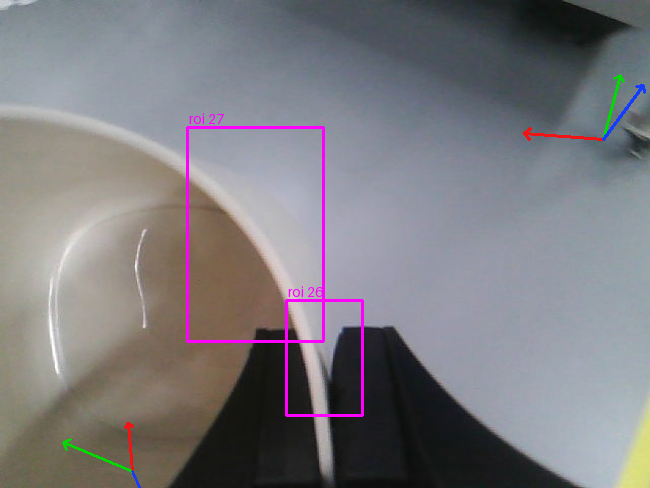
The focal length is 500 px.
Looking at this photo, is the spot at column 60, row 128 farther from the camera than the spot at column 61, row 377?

no

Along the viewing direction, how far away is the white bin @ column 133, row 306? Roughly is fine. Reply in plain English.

About 7 inches from the camera.

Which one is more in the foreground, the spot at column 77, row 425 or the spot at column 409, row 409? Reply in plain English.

Going with the spot at column 409, row 409.

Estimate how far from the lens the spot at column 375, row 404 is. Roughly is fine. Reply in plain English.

About 4 inches from the camera.

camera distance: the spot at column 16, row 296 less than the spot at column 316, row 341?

no

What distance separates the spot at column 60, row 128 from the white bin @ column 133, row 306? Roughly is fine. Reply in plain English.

Somewhere around 3 inches.

